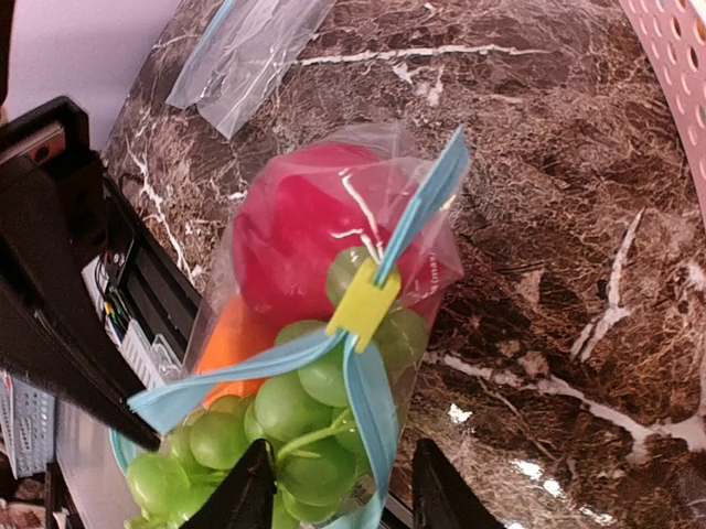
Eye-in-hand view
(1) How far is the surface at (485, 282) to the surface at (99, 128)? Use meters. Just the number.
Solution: 0.599
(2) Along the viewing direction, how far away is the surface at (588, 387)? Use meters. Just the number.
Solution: 0.132
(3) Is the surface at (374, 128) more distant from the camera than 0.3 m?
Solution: No
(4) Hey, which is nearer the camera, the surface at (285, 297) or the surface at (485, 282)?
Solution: surface at (285, 297)
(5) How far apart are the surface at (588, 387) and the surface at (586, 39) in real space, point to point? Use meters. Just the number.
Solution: 0.174
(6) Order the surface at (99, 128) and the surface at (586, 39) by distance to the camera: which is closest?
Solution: surface at (586, 39)
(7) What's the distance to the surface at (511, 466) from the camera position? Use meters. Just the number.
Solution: 0.143
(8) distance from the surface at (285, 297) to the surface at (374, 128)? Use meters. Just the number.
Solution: 0.145
